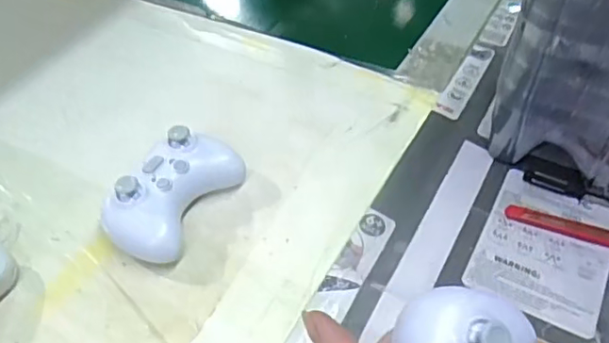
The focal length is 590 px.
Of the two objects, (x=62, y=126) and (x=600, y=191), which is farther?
(x=62, y=126)

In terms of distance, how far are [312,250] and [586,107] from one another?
220 mm

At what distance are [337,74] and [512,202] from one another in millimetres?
205

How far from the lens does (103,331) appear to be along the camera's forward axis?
38.5 cm

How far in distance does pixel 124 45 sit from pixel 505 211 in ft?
1.335

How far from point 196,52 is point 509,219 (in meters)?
0.340

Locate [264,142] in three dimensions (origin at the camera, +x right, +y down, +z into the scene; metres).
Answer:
(-0.034, -0.025, 0.502)

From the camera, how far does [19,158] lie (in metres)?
0.500

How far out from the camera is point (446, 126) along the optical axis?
0.511 metres

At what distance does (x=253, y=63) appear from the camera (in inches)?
22.85

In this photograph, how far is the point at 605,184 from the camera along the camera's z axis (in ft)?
1.489

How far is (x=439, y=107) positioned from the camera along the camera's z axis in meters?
0.525

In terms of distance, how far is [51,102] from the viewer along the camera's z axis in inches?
21.74

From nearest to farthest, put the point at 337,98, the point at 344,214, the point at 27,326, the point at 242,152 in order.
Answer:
the point at 27,326 → the point at 344,214 → the point at 242,152 → the point at 337,98

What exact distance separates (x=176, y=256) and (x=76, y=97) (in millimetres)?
229

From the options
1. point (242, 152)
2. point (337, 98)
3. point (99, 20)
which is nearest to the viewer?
point (242, 152)

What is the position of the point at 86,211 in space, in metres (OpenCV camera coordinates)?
(-0.173, 0.032, 0.464)

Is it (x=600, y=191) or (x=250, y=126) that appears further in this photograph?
(x=250, y=126)

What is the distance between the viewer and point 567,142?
44.9cm

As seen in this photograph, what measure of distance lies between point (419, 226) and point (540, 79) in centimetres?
13.8

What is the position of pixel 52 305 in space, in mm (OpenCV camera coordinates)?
(-171, 91, 399)

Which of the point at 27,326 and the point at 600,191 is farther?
the point at 600,191

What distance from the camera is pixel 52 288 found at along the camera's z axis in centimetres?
40.8
